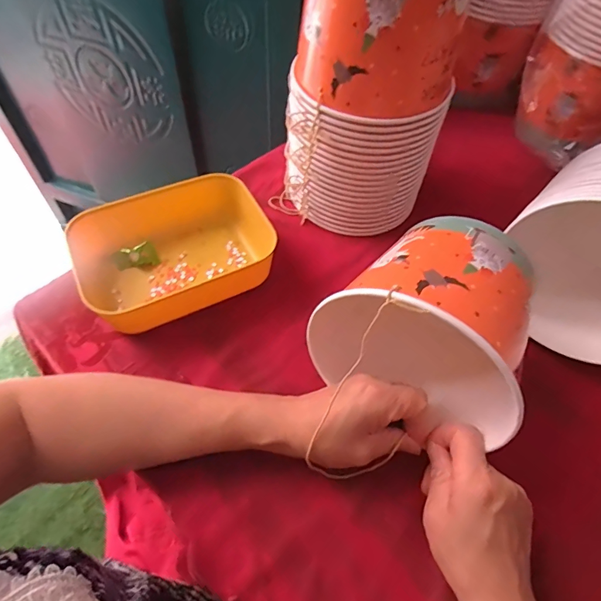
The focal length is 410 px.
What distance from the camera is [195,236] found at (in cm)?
49.2

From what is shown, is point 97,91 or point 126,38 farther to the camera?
point 97,91

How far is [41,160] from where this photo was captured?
3.389 feet

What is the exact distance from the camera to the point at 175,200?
471 millimetres

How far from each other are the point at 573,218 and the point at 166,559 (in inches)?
24.37

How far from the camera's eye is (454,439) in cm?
31.5

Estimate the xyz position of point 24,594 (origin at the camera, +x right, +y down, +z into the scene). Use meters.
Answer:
(-0.155, 0.165, 0.233)

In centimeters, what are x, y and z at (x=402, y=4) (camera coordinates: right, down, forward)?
(7.7, -22.5, 31.5)

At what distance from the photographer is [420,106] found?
0.384 metres

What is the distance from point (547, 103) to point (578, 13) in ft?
0.356

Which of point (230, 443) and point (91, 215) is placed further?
point (91, 215)

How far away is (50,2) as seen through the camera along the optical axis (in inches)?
26.72

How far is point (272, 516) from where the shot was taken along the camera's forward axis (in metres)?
0.330

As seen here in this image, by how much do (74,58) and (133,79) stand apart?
135 mm

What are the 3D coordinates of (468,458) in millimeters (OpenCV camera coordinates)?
(120, 113, 295)

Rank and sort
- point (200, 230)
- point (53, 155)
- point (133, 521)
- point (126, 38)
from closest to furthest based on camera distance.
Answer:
point (200, 230)
point (133, 521)
point (126, 38)
point (53, 155)

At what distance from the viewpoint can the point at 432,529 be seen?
0.979 ft

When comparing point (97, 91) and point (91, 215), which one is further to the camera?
point (97, 91)

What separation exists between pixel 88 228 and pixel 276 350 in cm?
23.8

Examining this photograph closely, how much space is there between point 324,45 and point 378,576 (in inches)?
17.09

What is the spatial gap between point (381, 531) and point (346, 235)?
32.5 centimetres

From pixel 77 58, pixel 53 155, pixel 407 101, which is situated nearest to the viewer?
pixel 407 101

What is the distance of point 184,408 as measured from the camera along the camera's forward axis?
1.061 ft
